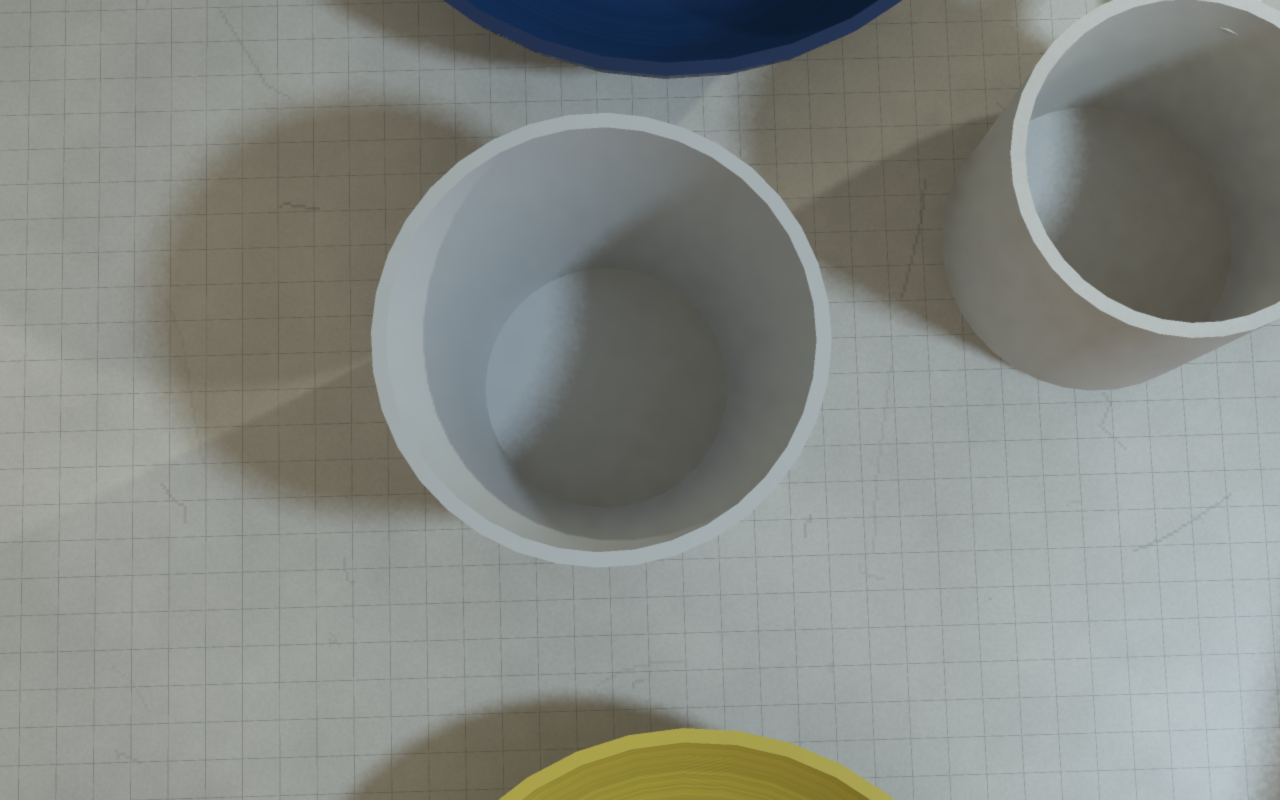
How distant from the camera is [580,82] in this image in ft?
1.429

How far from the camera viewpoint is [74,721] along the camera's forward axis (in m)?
0.415

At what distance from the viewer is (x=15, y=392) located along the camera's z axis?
0.425 metres

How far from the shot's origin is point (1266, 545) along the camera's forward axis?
1.384ft

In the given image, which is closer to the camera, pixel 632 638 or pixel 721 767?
pixel 721 767

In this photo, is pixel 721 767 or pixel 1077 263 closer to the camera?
pixel 721 767

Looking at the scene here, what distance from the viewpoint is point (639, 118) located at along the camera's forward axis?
0.355 m

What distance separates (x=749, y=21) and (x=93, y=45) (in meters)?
0.162

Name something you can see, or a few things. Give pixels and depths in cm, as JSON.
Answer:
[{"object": "cup", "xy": [601, 340], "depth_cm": 42.3}]

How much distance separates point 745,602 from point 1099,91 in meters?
0.148

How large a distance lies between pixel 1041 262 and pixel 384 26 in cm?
17.8

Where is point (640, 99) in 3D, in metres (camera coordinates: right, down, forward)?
(0.000, -0.074, 0.435)

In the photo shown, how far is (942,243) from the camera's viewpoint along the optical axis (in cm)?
43.1

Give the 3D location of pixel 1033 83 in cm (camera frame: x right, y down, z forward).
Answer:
(7.9, -6.4, 35.5)

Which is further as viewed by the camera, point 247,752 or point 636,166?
point 247,752

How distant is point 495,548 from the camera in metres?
0.421

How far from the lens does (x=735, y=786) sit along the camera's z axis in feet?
1.290

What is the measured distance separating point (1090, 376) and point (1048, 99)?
66mm
